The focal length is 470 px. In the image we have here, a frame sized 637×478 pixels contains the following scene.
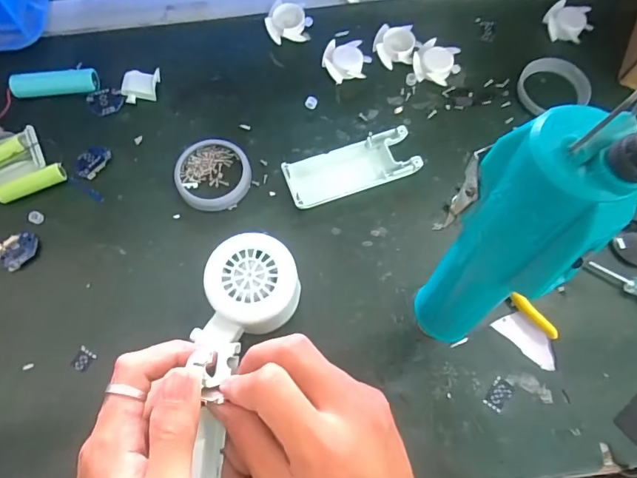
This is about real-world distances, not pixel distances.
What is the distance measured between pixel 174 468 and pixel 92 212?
0.697 ft

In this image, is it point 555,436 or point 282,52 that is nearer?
point 555,436

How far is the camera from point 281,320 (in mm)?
322

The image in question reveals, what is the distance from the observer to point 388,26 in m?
0.41

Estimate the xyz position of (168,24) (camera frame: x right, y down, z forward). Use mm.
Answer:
(-136, -195, 423)

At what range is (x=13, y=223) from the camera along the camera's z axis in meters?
0.35

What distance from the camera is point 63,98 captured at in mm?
390

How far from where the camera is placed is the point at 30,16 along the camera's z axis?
39.9 cm

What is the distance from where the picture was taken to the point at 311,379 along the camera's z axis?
0.790 feet

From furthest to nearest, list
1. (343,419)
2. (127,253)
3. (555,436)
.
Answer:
1. (127,253)
2. (555,436)
3. (343,419)

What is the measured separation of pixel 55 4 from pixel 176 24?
108 mm

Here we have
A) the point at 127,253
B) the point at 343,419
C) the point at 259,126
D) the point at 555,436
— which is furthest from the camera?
the point at 259,126

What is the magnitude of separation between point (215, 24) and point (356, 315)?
29.0 cm

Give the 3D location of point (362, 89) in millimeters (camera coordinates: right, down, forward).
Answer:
(38, -129, 402)

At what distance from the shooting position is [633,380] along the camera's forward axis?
1.048 ft

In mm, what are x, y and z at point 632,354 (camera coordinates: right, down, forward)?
(219, 80, 326)

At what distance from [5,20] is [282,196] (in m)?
0.27

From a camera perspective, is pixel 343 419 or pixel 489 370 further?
pixel 489 370

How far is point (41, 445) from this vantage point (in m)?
0.31

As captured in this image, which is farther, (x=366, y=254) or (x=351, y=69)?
(x=351, y=69)

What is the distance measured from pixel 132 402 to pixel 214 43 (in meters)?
0.31

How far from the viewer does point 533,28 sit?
427 mm

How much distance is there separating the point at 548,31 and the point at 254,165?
29.8cm
